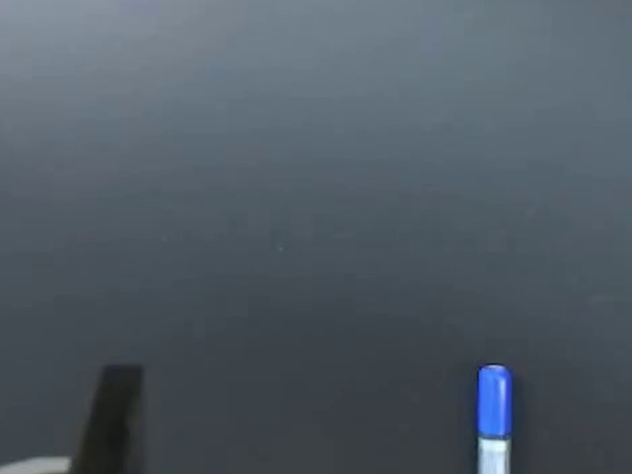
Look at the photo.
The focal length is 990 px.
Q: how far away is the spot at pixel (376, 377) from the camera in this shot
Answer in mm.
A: roughly 576 millimetres
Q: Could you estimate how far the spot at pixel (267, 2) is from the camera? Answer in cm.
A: roughly 56.4 centimetres
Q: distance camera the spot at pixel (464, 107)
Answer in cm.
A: roughly 55.6 centimetres
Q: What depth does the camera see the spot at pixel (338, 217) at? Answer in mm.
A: roughly 570 millimetres
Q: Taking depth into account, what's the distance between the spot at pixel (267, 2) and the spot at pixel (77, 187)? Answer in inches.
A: roughly 6.2 inches
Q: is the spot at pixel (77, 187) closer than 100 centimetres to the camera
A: yes
